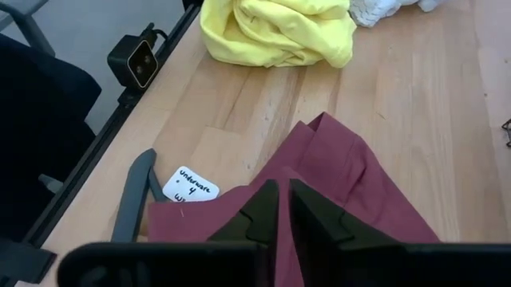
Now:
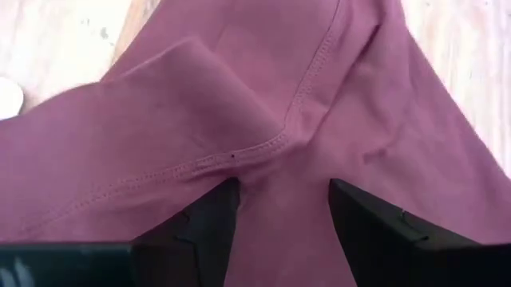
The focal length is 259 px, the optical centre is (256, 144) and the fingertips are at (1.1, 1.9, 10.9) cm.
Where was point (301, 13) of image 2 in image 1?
[333, 162]
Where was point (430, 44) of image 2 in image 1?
[398, 176]
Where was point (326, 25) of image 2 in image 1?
[342, 167]
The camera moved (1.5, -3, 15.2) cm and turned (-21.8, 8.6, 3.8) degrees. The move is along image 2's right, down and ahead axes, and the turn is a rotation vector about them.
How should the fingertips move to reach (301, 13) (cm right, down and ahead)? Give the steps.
Same point in image 1: (333, 162)
Lens distortion: small
Corrected for the turn = (333, 162) rotated by (21.8, -8.6, -3.8) degrees = (292, 58)
Parallax in y = 58 - 13 = 45 px
Pixels from centre = 58 - 144 = -86 px
Depth = (focal length * move down - pixels from centre * move ahead) / parallax = (259 * (-3) - (-86) * 15.2) / 45 = (-777 - (-1307.2)) / 45 = 530.2 / 45 = 11.8 cm
Right of the camera = (x - centre x) * depth / focal length = (301 - 256) * 11.8 / 259 = 2.1 cm
Down from the camera = (y - centre y) * depth / focal length = (13 - 144) * 11.8 / 259 = -6.0 cm
Offset = (right, down, depth) - fingertips = (2.1, -6.0, 11.8) - (1.1, 1.9, 10.9) = (1.0, -7.9, 0.9) cm
Between the fingers? no
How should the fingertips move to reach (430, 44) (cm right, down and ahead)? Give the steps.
Same point in image 1: (398, 176)
Lens distortion: small
Corrected for the turn = (398, 176) rotated by (21.8, -8.6, -3.8) degrees = (353, 69)
Parallax in x = 353 - 430 = -77 px
Pixels from centre = 353 - 256 = 97 px
Depth = (focal length * move right - pixels from centre * move ahead) / parallax = (259 * 1.5 - 97 * 15.2) / (-77) = (388.5 - 1474.4) / (-77) = -1085.9 / (-77) = 14.1 cm
Right of the camera = (x - centre x) * depth / focal length = (430 - 256) * 14.1 / 259 = 9.5 cm
Down from the camera = (y - centre y) * depth / focal length = (44 - 144) * 14.1 / 259 = -5.4 cm
Offset = (right, down, depth) - fingertips = (9.5, -5.4, 14.1) - (1.1, 1.9, 10.9) = (8.4, -7.3, 3.2) cm
Between the fingers? no
